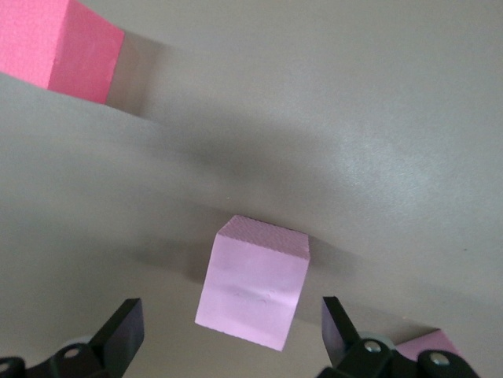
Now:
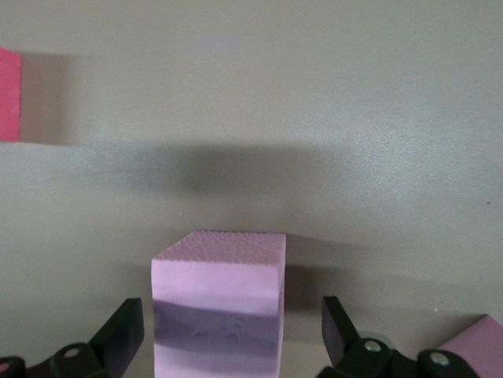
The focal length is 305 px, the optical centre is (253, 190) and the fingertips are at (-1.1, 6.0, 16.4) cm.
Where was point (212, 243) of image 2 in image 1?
[255, 230]
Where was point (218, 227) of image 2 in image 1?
[255, 215]
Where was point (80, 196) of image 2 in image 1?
[147, 163]
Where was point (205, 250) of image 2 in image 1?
[252, 234]
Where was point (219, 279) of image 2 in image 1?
[264, 259]
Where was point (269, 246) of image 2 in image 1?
[298, 243]
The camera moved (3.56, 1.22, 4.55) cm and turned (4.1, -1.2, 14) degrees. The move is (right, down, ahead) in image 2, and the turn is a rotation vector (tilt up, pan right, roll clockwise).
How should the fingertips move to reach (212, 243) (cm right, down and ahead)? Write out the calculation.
Match in image 1: (255, 230)
Lens distortion: small
Corrected for the turn = (255, 230) rotated by (-4.1, 1.2, -14) degrees = (274, 250)
Parallax in x = 274 − 212 = 62 px
Pixels from centre = 274 − 253 = 21 px
Depth = (focal length × move right − pixels from centre × move ahead) ÷ parallax = (305 × 3.56 − 21 × 4.55) ÷ 62 = (1085.8 − 95.55) ÷ 62 = 990.25 ÷ 62 = 16.0 cm
Right of the camera = (x − centre x) × depth ÷ focal length = (212 − 253) × 16.0 ÷ 305 = -2.2 cm
Down from the camera = (y − centre y) × depth ÷ focal length = (243 − 190) × 16.0 ÷ 305 = 2.8 cm
From the fingertips = (right, down, depth) − fingertips = (-2.2, 2.8, 16.0) − (-1.1, 6.0, 16.4) = (-1.1, -3.2, -0.4) cm
Between the fingers? no
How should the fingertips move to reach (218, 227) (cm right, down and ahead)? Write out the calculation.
Match in image 1: (255, 215)
Lens distortion: small
Corrected for the turn = (255, 215) rotated by (-4.1, 1.2, -14) degrees = (270, 235)
Parallax in x = 270 − 218 = 52 px
Pixels from centre = 270 − 253 = 17 px
Depth = (focal length × move right − pixels from centre × move ahead) ÷ parallax = (305 × 3.56 − 17 × 4.55) ÷ 52 = (1085.8 − 77.35) ÷ 52 = 1008.45 ÷ 52 = 19.4 cm
Right of the camera = (x − centre x) × depth ÷ focal length = (218 − 253) × 19.4 ÷ 305 = -2.2 cm
Down from the camera = (y − centre y) × depth ÷ focal length = (227 − 190) × 19.4 ÷ 305 = 2.4 cm
From the fingertips = (right, down, depth) − fingertips = (-2.2, 2.4, 19.4) − (-1.1, 6.0, 16.4) = (-1.1, -3.6, 3.0) cm
Between the fingers? no
